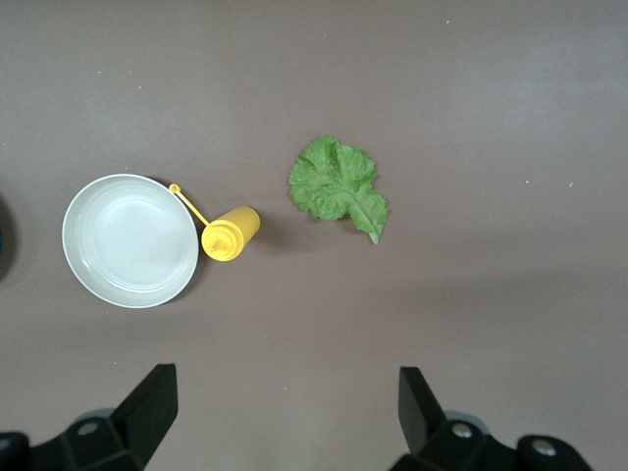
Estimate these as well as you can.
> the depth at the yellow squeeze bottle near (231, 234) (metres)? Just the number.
0.412
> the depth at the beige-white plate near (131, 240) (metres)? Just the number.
0.561
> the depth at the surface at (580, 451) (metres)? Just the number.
0.618
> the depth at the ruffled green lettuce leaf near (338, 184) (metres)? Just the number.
0.538
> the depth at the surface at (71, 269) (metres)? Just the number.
0.576
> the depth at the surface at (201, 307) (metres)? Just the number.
0.584
